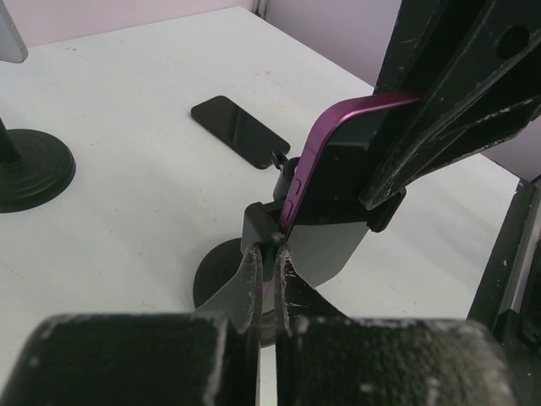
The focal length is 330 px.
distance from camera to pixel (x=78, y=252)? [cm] 32.0
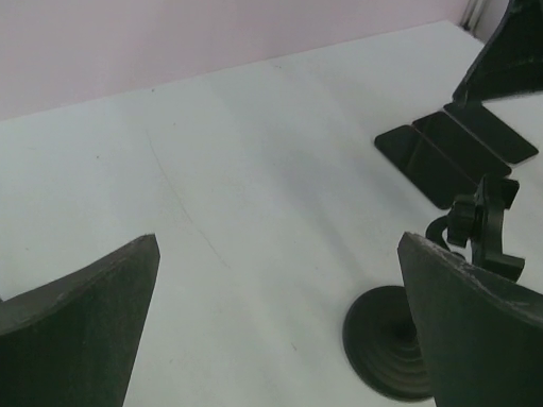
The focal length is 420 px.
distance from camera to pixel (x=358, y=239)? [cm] 49.3
